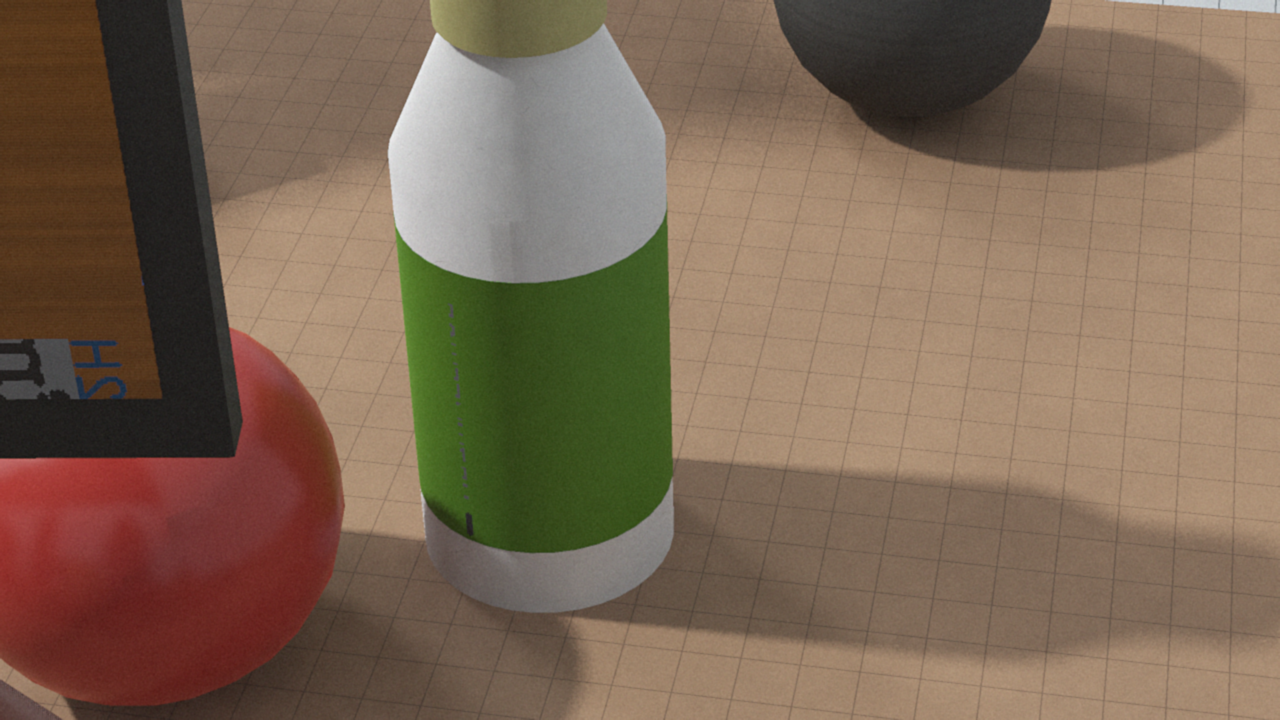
How far into the scene is the spot at x=304, y=123, counting from the camera? Answer: 642 mm.
Report the depth value at the spot at x=243, y=649. Answer: 458 mm.
Which is closest to the camera between the spot at x=994, y=590 and the spot at x=5, y=57? Answer: The spot at x=5, y=57.
Less than 400 mm between the lens and the spot at x=463, y=411? Answer yes or no. Answer: No.
Kindly provide the distance between the spot at x=463, y=411 and the spot at x=316, y=431. Answer: 27 mm.
Distance of the spot at x=494, y=503 from the lens? Answer: 485 mm.
